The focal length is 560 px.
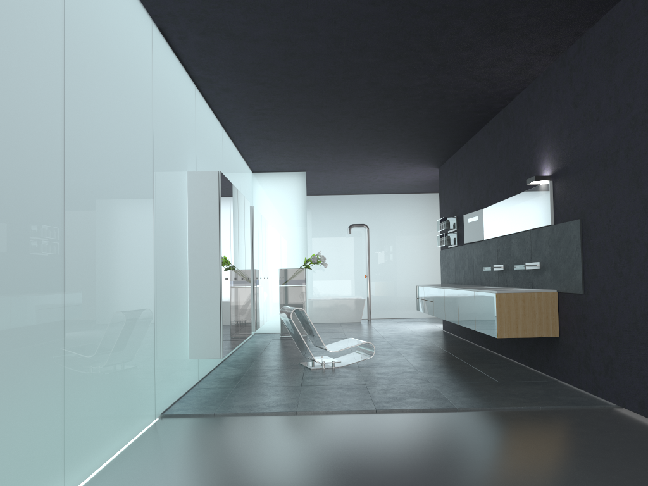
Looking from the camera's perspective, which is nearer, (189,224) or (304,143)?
(189,224)

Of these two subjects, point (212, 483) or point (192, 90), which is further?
point (192, 90)

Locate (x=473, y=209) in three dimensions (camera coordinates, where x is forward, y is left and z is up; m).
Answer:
(10.26, -2.74, 0.84)

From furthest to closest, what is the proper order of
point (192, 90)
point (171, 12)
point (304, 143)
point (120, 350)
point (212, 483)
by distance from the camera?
point (304, 143), point (192, 90), point (171, 12), point (120, 350), point (212, 483)

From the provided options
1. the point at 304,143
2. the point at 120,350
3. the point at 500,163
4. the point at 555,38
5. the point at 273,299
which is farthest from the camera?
the point at 273,299

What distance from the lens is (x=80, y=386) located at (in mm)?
3623

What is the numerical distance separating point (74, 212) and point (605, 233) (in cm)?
479

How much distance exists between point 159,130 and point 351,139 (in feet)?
17.1

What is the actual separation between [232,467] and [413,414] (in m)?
2.02

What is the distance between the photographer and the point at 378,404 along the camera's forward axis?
5.63 meters

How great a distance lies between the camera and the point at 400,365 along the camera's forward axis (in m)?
8.06

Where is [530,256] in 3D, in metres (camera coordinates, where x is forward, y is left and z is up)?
(7.47, -2.75, -0.02)

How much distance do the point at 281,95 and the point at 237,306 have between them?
2.97 m

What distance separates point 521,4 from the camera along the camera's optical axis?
205 inches

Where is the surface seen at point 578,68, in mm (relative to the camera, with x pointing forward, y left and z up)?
(6036, -2740, 2007)

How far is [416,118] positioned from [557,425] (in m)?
5.51

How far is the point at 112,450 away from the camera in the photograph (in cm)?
415

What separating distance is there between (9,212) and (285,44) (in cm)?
396

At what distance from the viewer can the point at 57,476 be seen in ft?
10.8

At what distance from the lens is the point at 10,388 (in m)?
2.81

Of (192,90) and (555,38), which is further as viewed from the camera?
(192,90)

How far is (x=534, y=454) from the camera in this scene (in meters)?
4.06

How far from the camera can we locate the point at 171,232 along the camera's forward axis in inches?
232
